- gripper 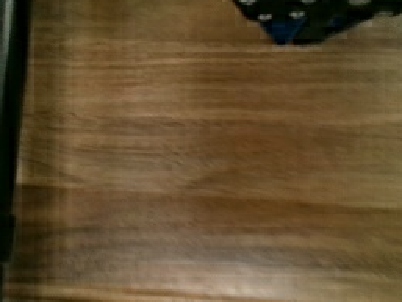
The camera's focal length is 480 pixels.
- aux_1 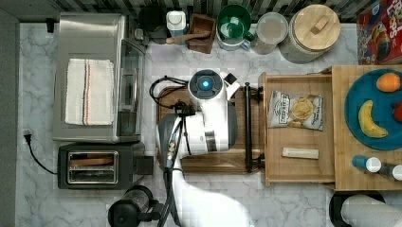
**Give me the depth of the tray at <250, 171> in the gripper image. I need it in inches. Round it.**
10 inches.

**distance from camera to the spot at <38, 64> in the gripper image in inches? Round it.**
11 inches.

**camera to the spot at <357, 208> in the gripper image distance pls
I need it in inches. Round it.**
10 inches.

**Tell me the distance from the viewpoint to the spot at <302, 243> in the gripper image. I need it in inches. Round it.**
10 inches.

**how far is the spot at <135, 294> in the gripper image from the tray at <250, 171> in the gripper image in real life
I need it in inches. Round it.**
3 inches.

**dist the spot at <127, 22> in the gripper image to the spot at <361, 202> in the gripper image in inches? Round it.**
6 inches.

